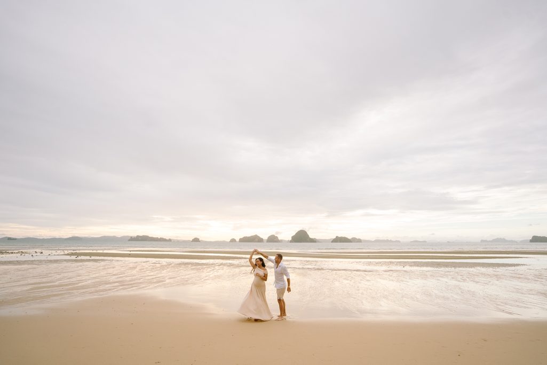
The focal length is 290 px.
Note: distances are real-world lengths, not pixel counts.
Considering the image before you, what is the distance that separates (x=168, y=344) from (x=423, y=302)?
37.3ft

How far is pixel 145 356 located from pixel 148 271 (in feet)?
66.9

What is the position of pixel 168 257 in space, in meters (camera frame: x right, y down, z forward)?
(-15.21, 10.89, 41.78)

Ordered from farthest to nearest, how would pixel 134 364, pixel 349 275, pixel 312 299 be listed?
1. pixel 349 275
2. pixel 312 299
3. pixel 134 364

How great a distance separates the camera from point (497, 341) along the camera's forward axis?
8156mm

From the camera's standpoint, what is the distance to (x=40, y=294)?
1422 cm

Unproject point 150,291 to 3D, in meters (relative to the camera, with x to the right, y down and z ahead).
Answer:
(-6.69, 5.94, 15.75)

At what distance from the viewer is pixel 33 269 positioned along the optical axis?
25.1 m

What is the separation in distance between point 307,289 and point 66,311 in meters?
11.3

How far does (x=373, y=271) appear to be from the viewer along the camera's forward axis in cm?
2544

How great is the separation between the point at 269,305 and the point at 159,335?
5.42 metres

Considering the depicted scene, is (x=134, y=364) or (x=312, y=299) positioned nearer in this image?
(x=134, y=364)

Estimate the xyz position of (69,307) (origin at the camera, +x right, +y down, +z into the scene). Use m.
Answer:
(-8.30, 5.07, 11.77)

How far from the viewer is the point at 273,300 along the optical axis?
13.7 metres

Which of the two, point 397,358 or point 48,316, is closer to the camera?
point 397,358

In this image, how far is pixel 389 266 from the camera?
101ft

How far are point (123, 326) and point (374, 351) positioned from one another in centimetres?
772

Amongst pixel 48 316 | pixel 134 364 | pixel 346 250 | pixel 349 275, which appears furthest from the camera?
pixel 346 250

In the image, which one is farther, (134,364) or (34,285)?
(34,285)

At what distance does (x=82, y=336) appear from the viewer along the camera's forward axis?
8.35 m

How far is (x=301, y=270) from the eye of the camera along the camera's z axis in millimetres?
26125

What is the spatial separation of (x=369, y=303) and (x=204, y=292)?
337 inches

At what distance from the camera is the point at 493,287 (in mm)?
17250
